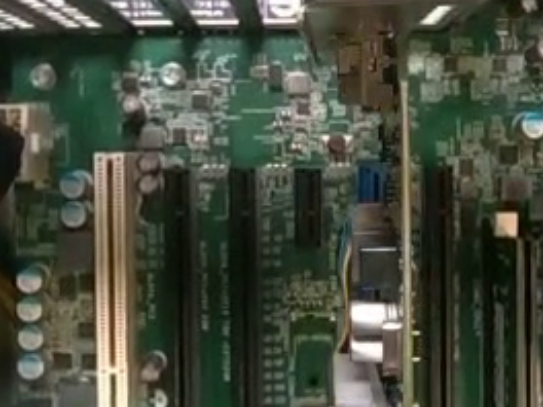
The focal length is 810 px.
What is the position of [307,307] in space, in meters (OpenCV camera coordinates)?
(0.012, 0.033, 0.261)

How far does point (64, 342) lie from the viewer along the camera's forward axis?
26.4 centimetres

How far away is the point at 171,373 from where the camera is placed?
0.864ft

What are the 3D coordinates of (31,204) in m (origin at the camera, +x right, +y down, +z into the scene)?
(-0.077, 0.000, 0.263)

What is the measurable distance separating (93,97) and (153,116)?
0.066 ft

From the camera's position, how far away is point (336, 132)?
0.850ft

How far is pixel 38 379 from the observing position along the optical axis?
0.26m

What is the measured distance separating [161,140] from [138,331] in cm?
6.2

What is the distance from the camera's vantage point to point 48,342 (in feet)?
0.86

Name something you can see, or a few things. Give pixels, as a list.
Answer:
- gpu (371, 290)

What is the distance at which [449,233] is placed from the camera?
25.5cm

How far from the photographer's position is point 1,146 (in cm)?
21.1

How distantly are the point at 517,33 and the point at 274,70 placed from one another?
0.08 metres

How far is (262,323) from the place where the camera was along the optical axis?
0.26 m

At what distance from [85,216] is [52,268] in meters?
0.02
